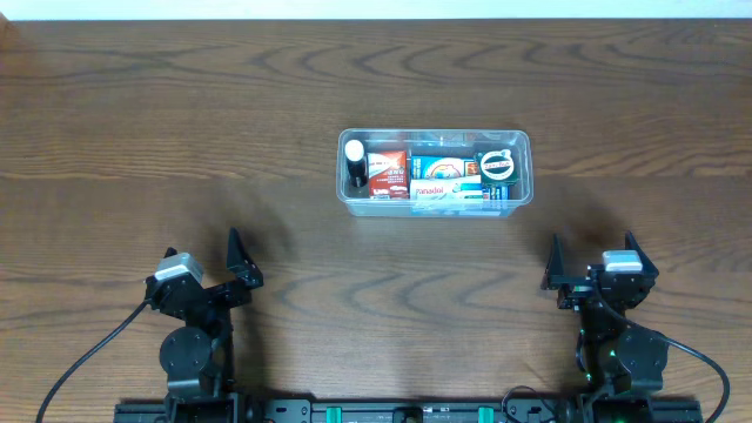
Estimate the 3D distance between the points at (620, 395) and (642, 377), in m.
0.05
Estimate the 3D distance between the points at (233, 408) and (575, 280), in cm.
45.7
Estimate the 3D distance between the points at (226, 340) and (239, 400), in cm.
7.5
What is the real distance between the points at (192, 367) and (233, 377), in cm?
9.5
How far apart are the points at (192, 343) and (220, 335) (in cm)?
8.3
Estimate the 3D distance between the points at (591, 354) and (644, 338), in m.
0.09
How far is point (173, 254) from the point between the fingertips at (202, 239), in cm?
4.8
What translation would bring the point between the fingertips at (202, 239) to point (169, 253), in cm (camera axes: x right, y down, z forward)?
-4.4, 1.9, -0.7
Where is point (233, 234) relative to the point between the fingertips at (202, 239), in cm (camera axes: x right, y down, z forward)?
4.9, -0.8, -2.2
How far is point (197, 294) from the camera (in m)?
0.69
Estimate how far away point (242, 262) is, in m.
0.69
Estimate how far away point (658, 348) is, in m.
0.59
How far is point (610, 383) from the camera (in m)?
0.65
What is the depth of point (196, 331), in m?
0.60
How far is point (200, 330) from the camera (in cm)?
60.0
